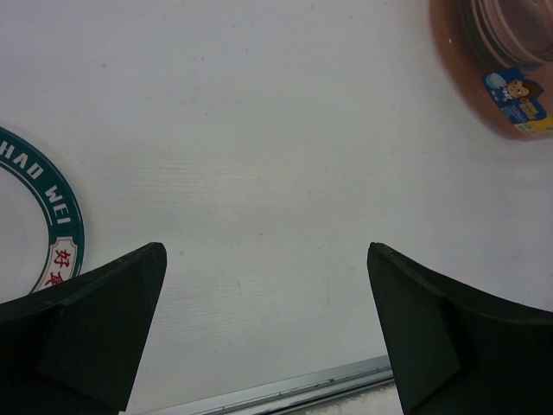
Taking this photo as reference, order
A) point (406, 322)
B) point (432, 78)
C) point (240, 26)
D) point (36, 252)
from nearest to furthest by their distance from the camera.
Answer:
point (406, 322)
point (36, 252)
point (240, 26)
point (432, 78)

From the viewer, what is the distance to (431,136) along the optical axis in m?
0.483

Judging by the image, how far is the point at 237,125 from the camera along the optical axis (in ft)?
1.174

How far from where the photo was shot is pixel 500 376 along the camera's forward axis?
0.207 feet

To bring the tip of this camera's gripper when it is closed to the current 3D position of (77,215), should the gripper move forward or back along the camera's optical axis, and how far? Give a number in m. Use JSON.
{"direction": "forward", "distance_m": 0.124}

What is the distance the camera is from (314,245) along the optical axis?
15.43 inches

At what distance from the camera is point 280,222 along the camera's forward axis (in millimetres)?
375

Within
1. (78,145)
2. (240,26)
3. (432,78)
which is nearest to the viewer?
(78,145)

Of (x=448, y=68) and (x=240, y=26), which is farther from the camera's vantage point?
(x=448, y=68)

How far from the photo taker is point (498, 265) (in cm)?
53.5

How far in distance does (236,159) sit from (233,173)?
0.015 m

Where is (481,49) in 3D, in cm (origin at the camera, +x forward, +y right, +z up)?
(45.4, 27.6, 22.1)

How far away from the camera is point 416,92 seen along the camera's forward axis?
0.473 metres

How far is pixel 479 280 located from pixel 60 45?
1.977 ft

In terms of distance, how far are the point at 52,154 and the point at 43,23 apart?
11.2cm

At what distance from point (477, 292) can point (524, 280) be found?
0.607 m

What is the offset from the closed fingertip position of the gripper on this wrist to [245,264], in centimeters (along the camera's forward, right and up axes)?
(20.6, -2.9, -3.8)

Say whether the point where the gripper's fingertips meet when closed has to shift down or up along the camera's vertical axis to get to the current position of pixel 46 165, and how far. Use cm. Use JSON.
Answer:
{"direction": "up", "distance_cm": 5.3}

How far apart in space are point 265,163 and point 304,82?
0.367 ft

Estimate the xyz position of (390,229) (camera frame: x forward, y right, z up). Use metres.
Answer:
(0.442, 0.146, -0.023)

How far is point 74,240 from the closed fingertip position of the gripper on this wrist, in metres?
0.207

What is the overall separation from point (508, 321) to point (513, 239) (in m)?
0.606

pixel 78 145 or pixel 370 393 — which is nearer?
pixel 78 145

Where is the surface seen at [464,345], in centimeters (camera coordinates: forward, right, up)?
(7.3, 4.1, -2.9)

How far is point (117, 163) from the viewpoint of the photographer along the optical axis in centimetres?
30.7

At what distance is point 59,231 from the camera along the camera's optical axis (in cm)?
27.5

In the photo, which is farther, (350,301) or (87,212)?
(350,301)
